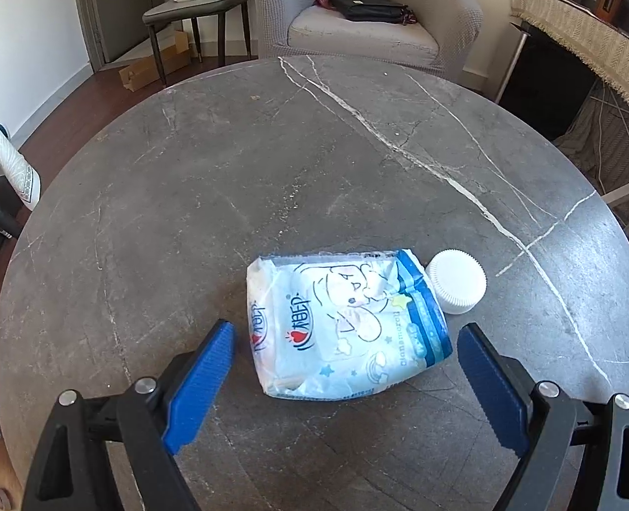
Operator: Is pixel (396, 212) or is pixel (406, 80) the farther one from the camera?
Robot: pixel (406, 80)
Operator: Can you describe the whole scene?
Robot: A round grey table with white marble-like veins fills most of the view, with a white and blue plastic pack and a white ribbed cap on it. Two dark gripper fingers with blue pads reach in from the bottom corners. Behind the table are a light armchair with a dark item on its seat, a dark-legged stool or chair, and a cardboard box on the floor.
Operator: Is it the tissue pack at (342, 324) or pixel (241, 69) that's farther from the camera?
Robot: pixel (241, 69)
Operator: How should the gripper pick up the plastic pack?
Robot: Grip its sides gently, without crushing it.
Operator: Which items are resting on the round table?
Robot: A soft plastic pack and a white ribbed cap.
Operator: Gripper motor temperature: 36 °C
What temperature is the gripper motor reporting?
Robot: The gripper motor is reporting 36 °C.
